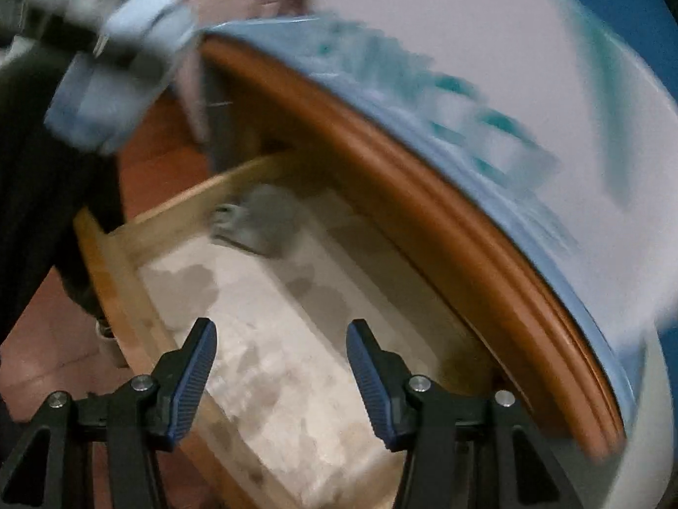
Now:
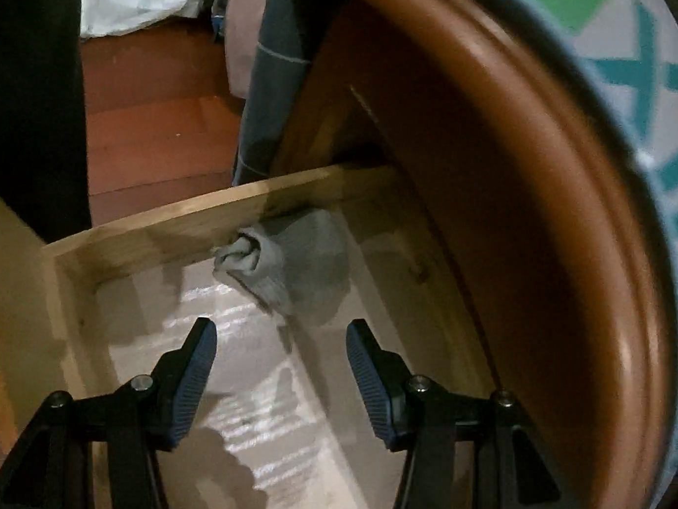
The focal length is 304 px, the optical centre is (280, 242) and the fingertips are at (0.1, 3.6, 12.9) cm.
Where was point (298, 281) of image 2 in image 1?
[266, 232]
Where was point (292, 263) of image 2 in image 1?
[258, 221]
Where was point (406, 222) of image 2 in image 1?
[331, 180]
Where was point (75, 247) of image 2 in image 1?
[124, 233]
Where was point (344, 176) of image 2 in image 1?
[275, 160]
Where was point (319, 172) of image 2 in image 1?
[258, 159]
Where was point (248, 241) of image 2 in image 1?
[225, 212]
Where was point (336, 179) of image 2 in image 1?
[270, 163]
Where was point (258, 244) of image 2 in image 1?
[232, 212]
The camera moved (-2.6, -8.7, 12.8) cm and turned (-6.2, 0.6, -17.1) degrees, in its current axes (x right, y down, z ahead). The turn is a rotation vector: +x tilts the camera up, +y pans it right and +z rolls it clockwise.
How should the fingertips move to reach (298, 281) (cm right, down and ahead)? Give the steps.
Match in image 1: (266, 232)
Lens distortion: small
With the camera's turn undone = (266, 232) rotated by (6.2, -0.6, 17.1) degrees = (271, 195)
Parallax in y = 195 - 281 = -86 px
Pixels from centre = 195 - 242 = -47 px
Depth = (focal length · move down - pixels from centre · move ahead) / parallax = (304 · (-8.7) - (-47) · 12.8) / (-86) = (-2644.8 - (-601.6)) / (-86) = -2043.2 / (-86) = 23.8 cm
Right of the camera = (x - centre x) · depth / focal length = (298 - 280) · 23.8 / 304 = 1.4 cm
Down from the camera = (y - centre y) · depth / focal length = (281 - 242) · 23.8 / 304 = 3.1 cm
Offset = (right, down, depth) - fingertips = (1.4, 3.1, 23.8) - (0.1, 3.6, 12.9) = (1.3, -0.5, 10.9) cm
Between the fingers? no
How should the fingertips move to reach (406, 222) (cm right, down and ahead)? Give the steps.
Match in image 1: (331, 180)
Lens distortion: small
With the camera's turn undone = (331, 180) rotated by (6.2, -0.6, 17.1) degrees = (350, 163)
Parallax in y = 163 - 222 = -59 px
Pixels from centre = 163 - 242 = -79 px
Depth = (focal length · move down - pixels from centre · move ahead) / parallax = (304 · (-8.7) - (-79) · 12.8) / (-59) = (-2644.8 - (-1011.2)) / (-59) = -1633.6 / (-59) = 27.7 cm
Right of the camera ≈ 12.3 cm
Down from the camera ≈ -1.9 cm
Offset = (right, down, depth) - fingertips = (12.3, -1.9, 27.7) - (0.1, 3.6, 12.9) = (12.2, -5.5, 14.8) cm
Between the fingers? no
